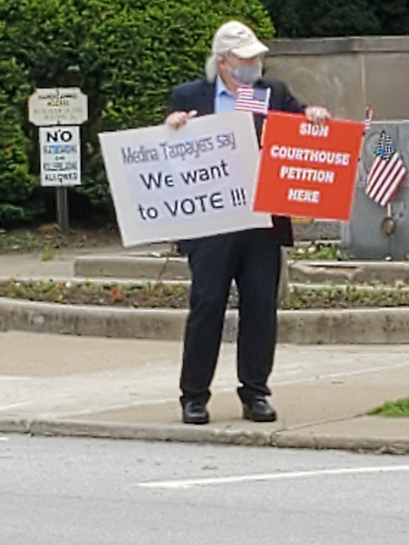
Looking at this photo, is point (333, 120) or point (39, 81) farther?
point (39, 81)

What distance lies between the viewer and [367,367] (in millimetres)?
12337

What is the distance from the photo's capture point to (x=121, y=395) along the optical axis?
1144 centimetres

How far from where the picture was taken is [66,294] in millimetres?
15033

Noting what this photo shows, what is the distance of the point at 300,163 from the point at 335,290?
437 cm

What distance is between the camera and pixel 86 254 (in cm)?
2063

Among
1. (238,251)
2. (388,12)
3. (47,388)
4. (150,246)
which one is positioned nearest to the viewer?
(238,251)

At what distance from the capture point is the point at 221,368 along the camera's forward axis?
12627 millimetres

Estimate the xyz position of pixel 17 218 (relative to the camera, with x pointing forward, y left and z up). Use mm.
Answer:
(21762, 2163, 624)

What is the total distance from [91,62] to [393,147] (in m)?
4.87

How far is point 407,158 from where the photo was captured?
58.6 ft

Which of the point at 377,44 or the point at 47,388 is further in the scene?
the point at 377,44

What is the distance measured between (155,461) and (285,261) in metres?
5.78

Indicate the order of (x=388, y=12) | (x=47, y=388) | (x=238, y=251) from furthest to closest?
(x=388, y=12), (x=47, y=388), (x=238, y=251)

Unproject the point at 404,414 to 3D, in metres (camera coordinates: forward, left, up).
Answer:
(10.31, -1.10, -0.78)

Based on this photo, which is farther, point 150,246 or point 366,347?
point 150,246

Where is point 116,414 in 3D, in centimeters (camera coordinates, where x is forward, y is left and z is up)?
(1070, 50, -81)

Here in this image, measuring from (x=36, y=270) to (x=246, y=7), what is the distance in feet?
16.6

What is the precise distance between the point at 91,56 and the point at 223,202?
1167 centimetres

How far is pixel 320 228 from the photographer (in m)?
20.5

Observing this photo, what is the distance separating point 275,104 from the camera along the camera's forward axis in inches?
396

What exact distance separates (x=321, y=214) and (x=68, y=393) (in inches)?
86.2

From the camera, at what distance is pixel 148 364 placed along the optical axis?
501 inches
